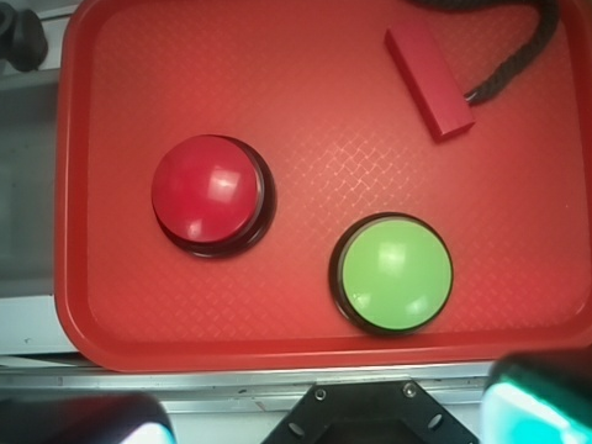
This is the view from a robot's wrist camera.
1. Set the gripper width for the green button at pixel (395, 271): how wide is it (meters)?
Approximately 0.081 m
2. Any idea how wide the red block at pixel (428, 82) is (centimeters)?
Approximately 3.3 cm
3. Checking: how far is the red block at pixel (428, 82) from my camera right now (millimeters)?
Approximately 286 mm
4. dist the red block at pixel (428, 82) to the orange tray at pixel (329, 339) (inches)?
Approximately 7.8 in
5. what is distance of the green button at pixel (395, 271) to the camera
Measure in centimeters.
Approximately 26.2 cm
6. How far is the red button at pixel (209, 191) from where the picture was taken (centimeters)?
Approximately 26.3 cm
